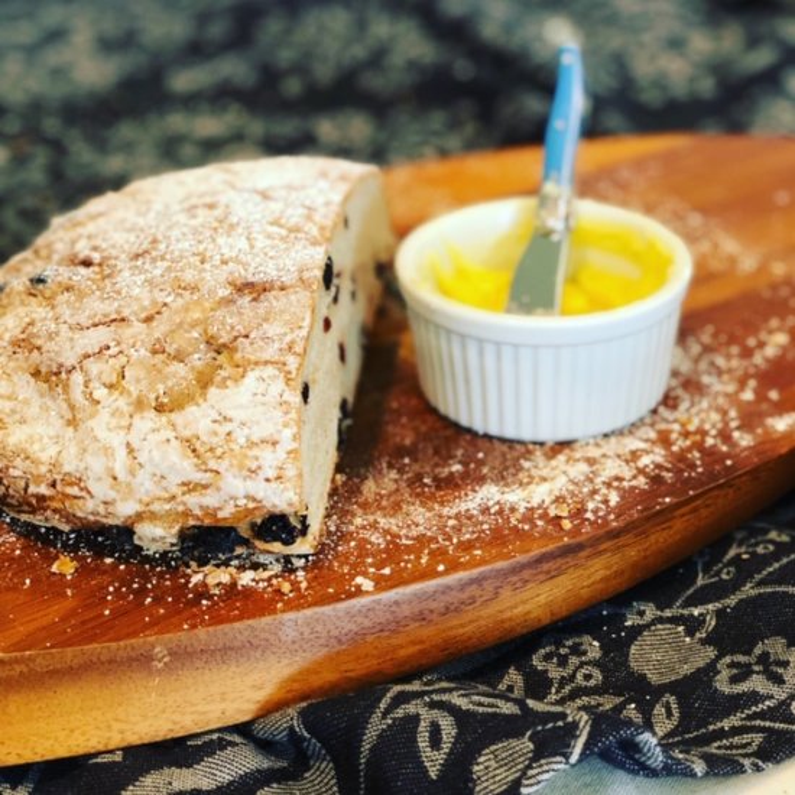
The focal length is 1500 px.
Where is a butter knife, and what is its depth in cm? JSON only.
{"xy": [552, 195], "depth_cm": 51.0}
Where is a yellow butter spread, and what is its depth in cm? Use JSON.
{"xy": [589, 268], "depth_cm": 53.1}
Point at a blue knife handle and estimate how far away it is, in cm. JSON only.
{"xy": [564, 119], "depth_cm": 50.5}
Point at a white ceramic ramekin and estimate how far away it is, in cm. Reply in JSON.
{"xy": [538, 349], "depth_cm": 47.2}
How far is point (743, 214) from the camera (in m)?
0.626
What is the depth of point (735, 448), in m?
0.478
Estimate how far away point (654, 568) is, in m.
0.463
